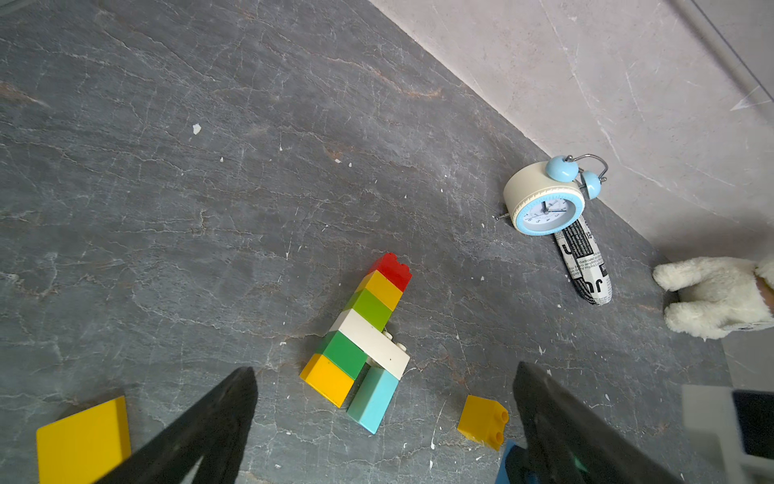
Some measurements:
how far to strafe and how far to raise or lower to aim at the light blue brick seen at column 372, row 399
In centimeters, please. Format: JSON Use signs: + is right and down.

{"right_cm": -1.1, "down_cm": 11.0}

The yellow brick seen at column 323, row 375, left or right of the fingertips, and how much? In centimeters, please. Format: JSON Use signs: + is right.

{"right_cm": -4.5}

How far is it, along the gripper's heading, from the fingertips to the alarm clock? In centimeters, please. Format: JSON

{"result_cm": 24.0}

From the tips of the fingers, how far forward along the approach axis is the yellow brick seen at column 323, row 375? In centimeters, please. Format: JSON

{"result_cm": 6.9}

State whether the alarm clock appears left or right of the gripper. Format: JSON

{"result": "right"}

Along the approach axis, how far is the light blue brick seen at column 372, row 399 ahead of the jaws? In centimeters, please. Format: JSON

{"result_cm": 6.7}

